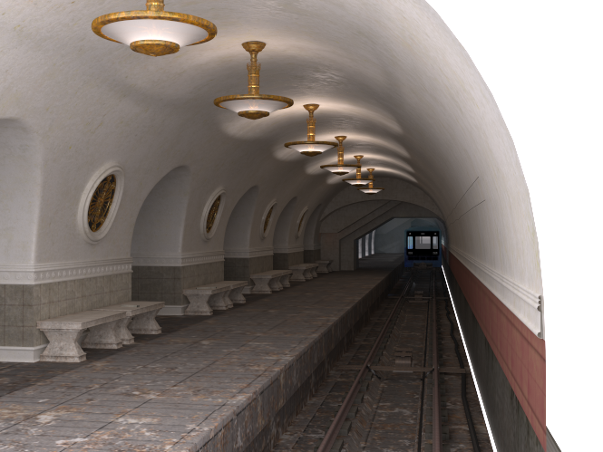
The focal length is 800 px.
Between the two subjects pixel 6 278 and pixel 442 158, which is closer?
pixel 6 278

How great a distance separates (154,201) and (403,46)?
9521 millimetres

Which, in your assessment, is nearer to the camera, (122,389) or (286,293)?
(122,389)

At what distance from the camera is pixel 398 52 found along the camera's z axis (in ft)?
24.9

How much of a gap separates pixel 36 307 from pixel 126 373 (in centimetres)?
172

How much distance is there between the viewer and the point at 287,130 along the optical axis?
17.4 metres

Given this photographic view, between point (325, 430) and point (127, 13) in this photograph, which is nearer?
point (127, 13)

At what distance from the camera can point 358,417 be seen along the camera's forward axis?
11.6 meters

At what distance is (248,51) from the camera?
1007 centimetres

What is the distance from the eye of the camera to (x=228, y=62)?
10.9 m

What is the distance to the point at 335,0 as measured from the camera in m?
7.17

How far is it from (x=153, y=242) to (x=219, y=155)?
220 centimetres

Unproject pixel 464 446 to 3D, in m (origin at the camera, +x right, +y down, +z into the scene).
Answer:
(2.03, 2.74, 10.06)

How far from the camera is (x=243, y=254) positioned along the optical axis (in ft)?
71.8

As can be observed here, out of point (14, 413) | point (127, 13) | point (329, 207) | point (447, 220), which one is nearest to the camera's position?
point (127, 13)

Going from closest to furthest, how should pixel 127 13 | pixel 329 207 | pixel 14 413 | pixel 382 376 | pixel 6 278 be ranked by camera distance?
pixel 127 13 < pixel 14 413 < pixel 6 278 < pixel 382 376 < pixel 329 207

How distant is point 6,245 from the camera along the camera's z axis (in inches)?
397

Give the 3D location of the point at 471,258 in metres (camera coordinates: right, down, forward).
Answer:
(2.87, 0.55, 13.71)

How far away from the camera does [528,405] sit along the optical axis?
574cm

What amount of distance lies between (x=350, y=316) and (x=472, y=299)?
178 inches

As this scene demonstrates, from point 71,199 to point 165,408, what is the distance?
14.2ft

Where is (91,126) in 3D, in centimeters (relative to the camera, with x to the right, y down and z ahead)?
(-269, -128, 1022)

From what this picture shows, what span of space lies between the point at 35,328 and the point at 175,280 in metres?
5.97
